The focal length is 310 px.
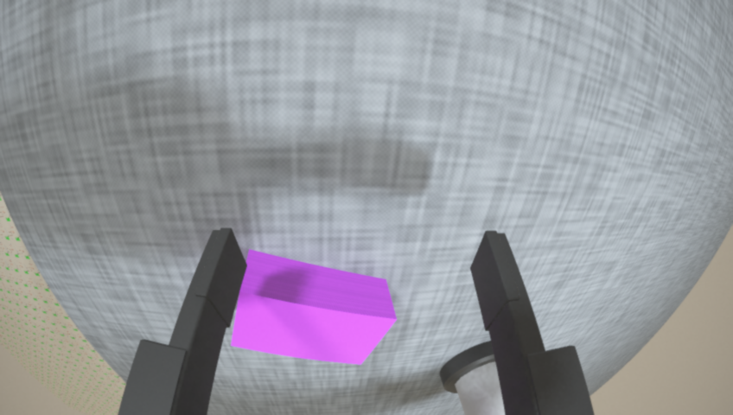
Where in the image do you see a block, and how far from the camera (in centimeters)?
(310,310), 15.8 centimeters

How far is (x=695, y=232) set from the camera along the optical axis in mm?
284

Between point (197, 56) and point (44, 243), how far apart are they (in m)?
0.201

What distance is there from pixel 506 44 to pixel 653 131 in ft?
0.568

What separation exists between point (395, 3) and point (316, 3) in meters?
0.034

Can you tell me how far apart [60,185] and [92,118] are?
6.0 cm

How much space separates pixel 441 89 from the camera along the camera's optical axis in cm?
13.7

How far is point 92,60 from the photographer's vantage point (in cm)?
9.7

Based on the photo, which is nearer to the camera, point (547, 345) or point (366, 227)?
point (366, 227)

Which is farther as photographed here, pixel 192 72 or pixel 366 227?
pixel 366 227

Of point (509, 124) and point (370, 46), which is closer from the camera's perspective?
point (370, 46)

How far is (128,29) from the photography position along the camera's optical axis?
0.095 m

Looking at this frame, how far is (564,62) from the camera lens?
13.4cm

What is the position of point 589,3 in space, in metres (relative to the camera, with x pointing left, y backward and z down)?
(-0.127, -0.114, -0.117)

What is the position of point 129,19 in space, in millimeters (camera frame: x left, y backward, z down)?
(109, -92, -87)

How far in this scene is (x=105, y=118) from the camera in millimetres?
114

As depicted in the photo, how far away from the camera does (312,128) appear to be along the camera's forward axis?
13.9 centimetres

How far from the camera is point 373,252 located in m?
0.186
